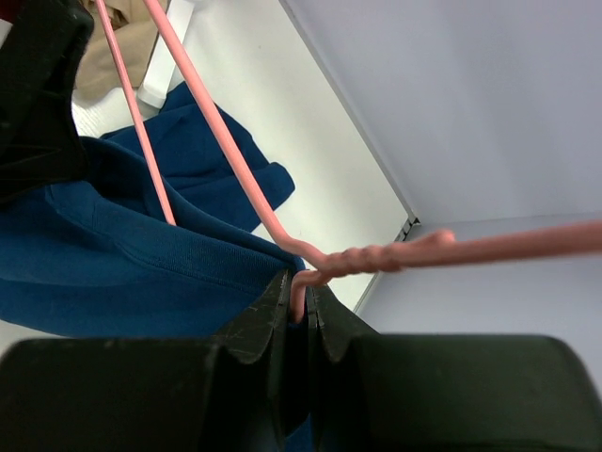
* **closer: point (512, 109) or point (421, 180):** Point (512, 109).
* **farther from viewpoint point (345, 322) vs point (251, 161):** Point (251, 161).
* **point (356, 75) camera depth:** 26 in.
